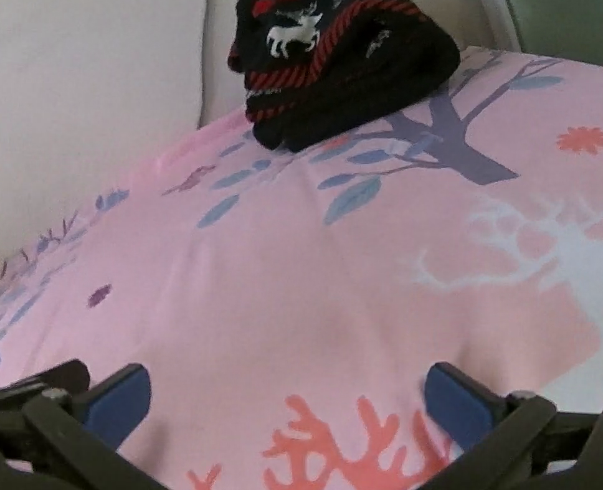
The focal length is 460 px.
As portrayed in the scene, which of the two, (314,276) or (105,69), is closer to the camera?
(314,276)

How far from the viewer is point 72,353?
282mm

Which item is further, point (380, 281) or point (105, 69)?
point (105, 69)

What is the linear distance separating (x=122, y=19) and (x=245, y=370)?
0.514 meters

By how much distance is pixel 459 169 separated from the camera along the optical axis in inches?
10.01

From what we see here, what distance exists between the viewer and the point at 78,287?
378mm

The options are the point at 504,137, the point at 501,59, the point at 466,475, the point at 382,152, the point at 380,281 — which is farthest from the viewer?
the point at 501,59

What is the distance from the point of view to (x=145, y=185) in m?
0.584

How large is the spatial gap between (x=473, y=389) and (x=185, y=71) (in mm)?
559

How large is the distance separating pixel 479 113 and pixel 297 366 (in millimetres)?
222

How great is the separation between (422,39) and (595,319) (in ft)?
0.894

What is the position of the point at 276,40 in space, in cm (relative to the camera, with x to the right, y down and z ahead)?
(-2.1, -17.8, 37.6)

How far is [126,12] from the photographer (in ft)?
1.691

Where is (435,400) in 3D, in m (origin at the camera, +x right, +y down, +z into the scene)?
(0.040, 0.045, 0.128)

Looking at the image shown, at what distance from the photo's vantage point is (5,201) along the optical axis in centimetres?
55.3

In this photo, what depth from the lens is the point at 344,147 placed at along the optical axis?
1.164 ft

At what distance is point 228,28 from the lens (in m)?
0.555

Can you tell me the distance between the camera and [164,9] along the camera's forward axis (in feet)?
1.726

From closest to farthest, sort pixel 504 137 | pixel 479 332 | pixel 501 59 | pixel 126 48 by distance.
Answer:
pixel 479 332 → pixel 504 137 → pixel 501 59 → pixel 126 48

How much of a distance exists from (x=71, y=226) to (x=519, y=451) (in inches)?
24.69

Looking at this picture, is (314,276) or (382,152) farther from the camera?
(382,152)

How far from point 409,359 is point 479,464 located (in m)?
0.103

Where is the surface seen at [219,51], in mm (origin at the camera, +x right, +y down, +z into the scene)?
(-105, -252, 563)
